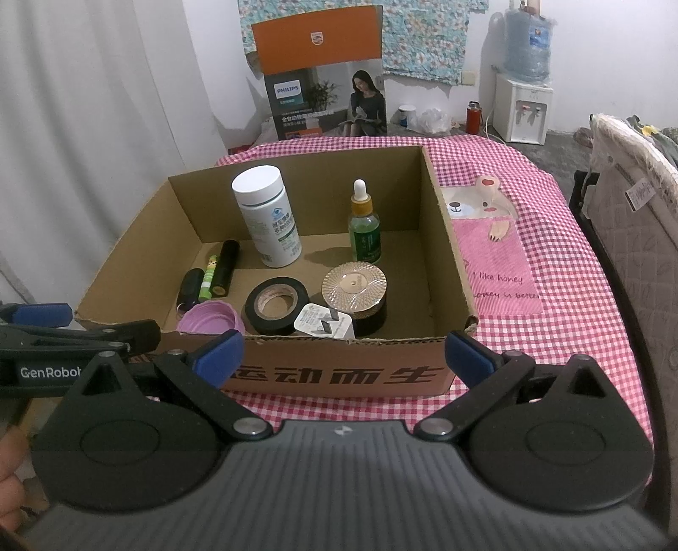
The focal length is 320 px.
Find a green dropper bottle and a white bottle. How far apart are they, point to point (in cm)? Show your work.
Green dropper bottle: pixel (363, 227), depth: about 32.4 cm
White bottle: pixel (267, 221), depth: about 32.8 cm
Offset across the image: about 10.1 cm
Depth offset = 32.8 - 32.4 = 0.4 cm
Distance = sqrt(offset across the image^2 + depth offset^2) = sqrt(10.1^2 + 0.4^2) = 10.1 cm
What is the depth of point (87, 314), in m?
0.231
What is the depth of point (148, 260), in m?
0.323
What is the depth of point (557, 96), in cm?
150.3
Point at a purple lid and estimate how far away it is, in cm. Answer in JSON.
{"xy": [212, 318], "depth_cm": 31.3}
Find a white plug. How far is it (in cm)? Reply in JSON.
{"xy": [324, 324], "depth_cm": 26.9}
